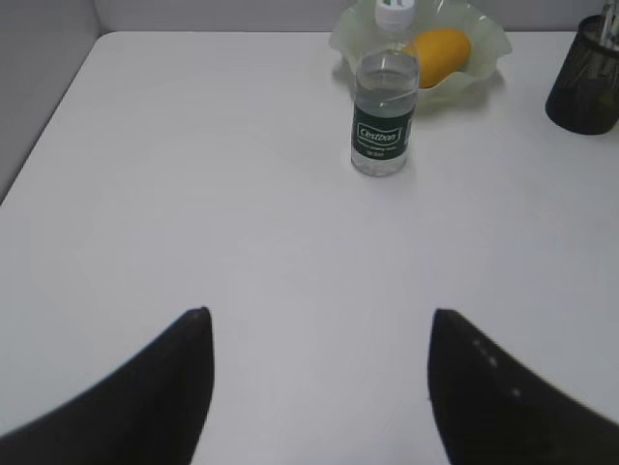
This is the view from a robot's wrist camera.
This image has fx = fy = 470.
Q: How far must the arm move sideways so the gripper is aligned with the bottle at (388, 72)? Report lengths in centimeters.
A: 6.0 centimeters right
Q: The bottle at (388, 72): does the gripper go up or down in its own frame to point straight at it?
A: up
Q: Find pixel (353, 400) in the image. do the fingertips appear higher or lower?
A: higher
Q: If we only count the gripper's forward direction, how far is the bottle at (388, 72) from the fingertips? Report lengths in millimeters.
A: 318 millimeters
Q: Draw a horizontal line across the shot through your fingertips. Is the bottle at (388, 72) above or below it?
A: above
